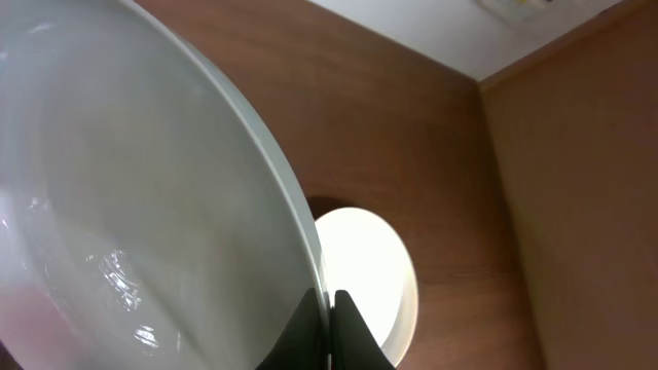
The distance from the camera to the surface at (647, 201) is 0.50 meters.
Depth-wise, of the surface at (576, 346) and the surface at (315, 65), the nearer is the surface at (315, 65).
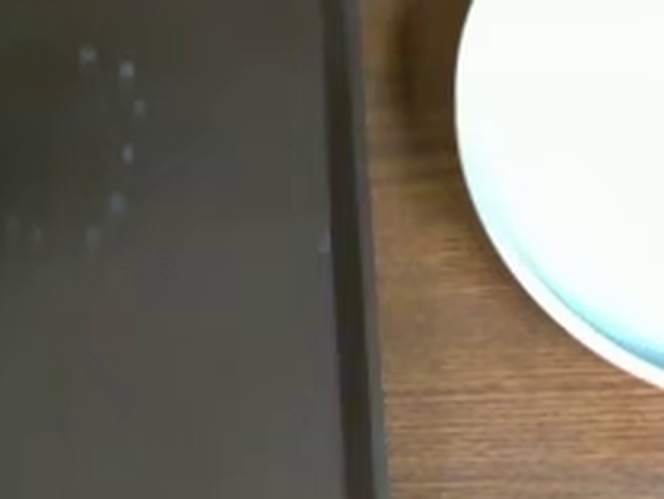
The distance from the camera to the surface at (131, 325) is 0.34 meters.
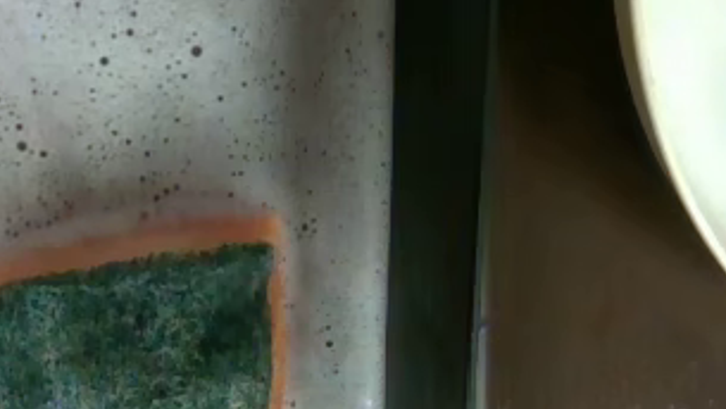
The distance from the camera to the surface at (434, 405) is 0.15 meters.
